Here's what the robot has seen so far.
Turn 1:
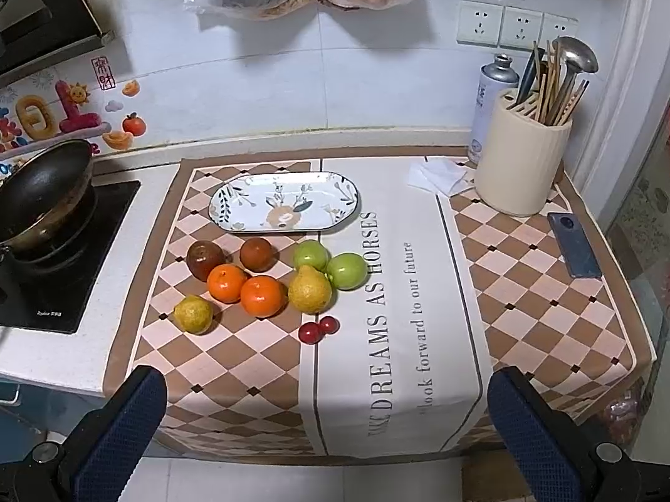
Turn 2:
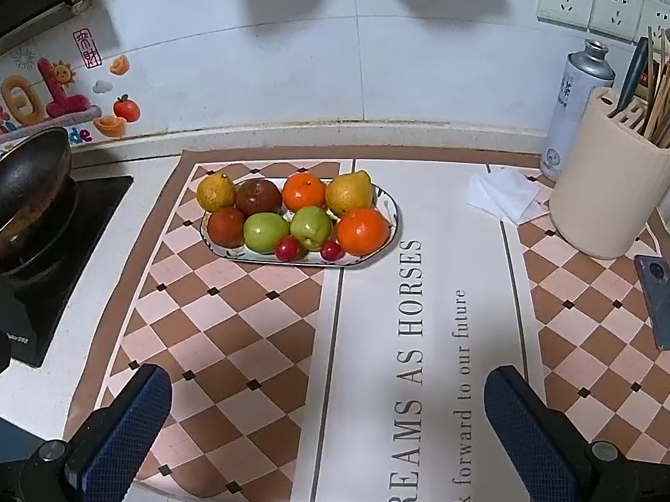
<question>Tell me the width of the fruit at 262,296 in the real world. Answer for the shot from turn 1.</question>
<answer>7.1 cm.</answer>
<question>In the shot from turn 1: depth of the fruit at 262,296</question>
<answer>55.1 cm.</answer>
